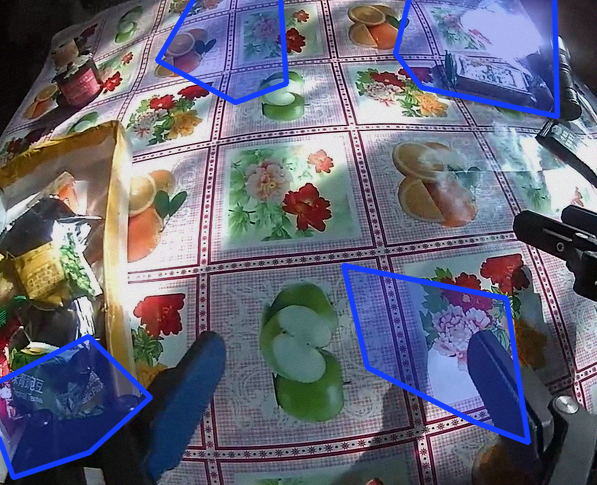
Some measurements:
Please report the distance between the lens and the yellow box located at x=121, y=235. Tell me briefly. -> Maybe 23.0 centimeters.
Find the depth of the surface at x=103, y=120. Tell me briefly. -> About 32.4 centimeters from the camera.
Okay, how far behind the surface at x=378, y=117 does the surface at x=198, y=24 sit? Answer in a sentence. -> I'd say 8.5 centimeters.
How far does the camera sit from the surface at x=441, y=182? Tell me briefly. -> Depth: 25.1 centimeters.
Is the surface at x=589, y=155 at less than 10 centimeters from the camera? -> No.
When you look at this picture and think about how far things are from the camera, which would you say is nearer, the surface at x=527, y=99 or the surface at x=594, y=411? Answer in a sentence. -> That would be the surface at x=594, y=411.
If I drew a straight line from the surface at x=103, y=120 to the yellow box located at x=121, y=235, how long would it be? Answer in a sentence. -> I'd say 18.7 centimeters.
